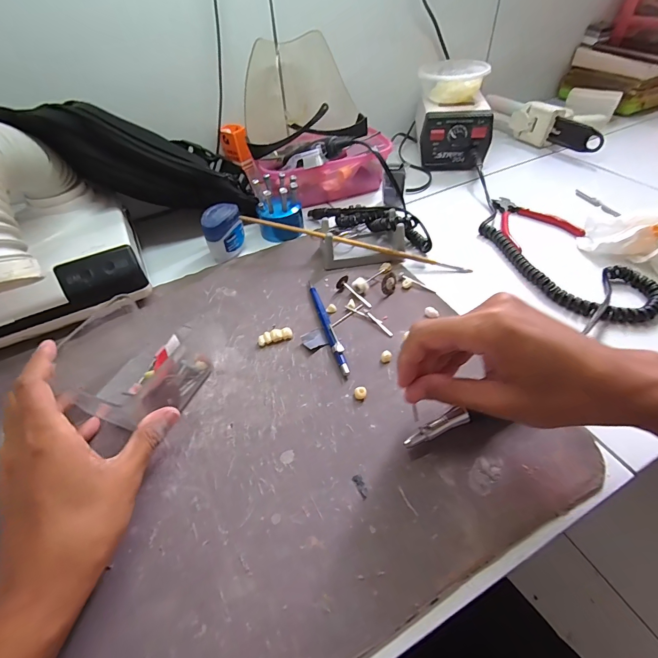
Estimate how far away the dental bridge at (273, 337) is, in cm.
36.6
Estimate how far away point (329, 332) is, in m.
0.37
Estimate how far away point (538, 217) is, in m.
0.47
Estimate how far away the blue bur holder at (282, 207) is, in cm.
48.5
